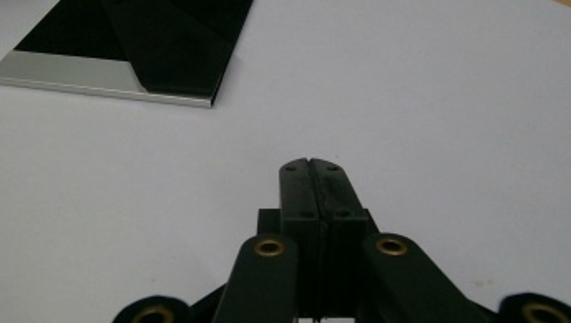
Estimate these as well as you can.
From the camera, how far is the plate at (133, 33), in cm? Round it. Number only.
26
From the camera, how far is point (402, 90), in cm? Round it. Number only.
24
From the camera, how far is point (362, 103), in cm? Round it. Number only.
23
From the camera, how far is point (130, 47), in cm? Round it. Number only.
25
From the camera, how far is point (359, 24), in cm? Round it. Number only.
28
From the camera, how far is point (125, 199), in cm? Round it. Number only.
19
